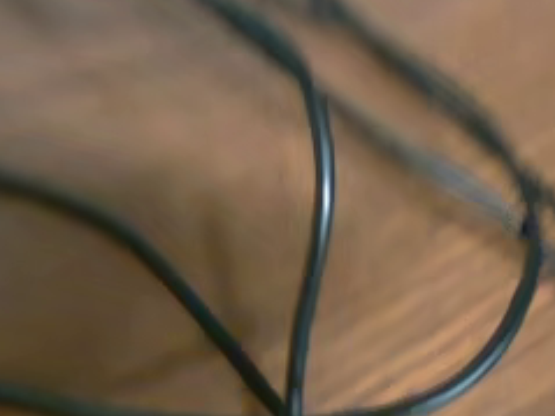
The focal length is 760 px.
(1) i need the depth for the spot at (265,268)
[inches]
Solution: 9.1
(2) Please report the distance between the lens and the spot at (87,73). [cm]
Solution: 25.2
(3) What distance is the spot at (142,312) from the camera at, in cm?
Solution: 22.3
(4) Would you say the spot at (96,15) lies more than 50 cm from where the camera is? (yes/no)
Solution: No
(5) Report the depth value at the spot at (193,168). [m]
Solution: 0.243
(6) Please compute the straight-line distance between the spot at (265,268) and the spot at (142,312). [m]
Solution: 0.037
